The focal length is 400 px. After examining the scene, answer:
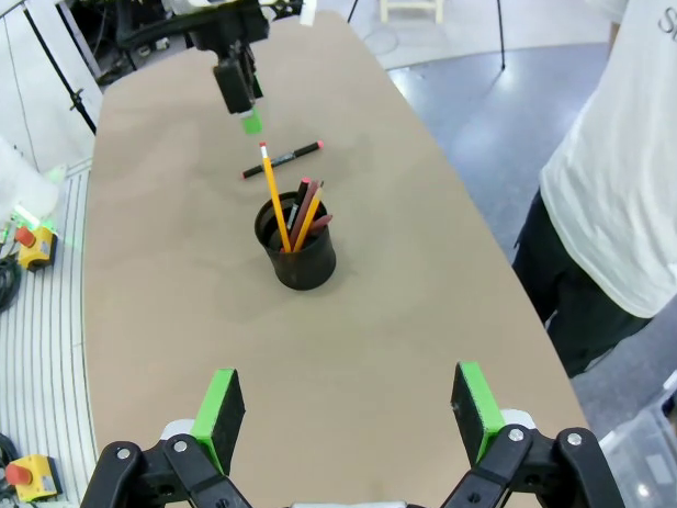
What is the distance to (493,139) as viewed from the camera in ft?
6.15

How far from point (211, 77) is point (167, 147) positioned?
20.6 centimetres

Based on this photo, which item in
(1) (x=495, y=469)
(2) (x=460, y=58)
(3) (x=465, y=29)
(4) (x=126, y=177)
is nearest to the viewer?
(1) (x=495, y=469)

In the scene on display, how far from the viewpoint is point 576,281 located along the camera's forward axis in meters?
0.65

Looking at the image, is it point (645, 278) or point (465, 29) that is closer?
point (645, 278)

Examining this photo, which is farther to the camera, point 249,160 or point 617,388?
point 617,388

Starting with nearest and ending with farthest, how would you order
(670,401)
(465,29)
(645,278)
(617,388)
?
(645,278)
(670,401)
(617,388)
(465,29)

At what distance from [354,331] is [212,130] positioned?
0.45 metres

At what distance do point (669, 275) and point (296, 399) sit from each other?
0.58 meters

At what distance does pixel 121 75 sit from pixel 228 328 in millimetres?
2812

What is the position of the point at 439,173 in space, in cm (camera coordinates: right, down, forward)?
(15.0, -12.0, 57.4)

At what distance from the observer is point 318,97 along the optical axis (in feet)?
2.24

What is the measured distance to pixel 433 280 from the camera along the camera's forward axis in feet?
1.62

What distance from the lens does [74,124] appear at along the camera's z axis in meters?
1.59

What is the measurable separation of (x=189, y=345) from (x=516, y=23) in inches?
122.46

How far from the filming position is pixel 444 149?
1.86m

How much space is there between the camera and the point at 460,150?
1851 mm

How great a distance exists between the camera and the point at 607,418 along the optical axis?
1.17m

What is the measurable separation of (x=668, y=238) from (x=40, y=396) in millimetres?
1107

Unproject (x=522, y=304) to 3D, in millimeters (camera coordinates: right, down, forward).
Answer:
(233, 63, 464)

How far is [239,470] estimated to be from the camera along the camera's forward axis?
400 mm

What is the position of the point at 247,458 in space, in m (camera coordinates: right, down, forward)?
(-0.105, 0.232, 0.406)

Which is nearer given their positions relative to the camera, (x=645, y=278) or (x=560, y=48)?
(x=645, y=278)
